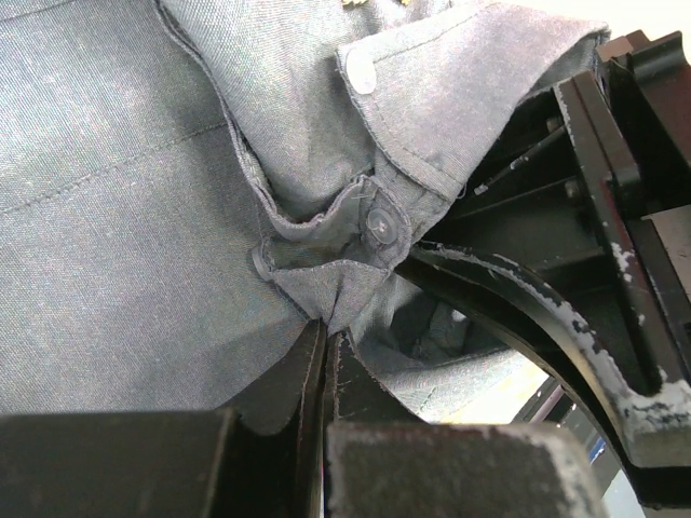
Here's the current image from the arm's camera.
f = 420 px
How far back from the lens is the point at 185,199?
Roughly 12.7 cm
How far is the point at 252,136 from where the picture was taken?
Roughly 10.6 cm
What's the z-distance of the point at 649,209 from the camera?
Roughly 9.6 cm
Please tell me the depth of the point at 442,41 as seen from the camera.
Roughly 12.9 cm
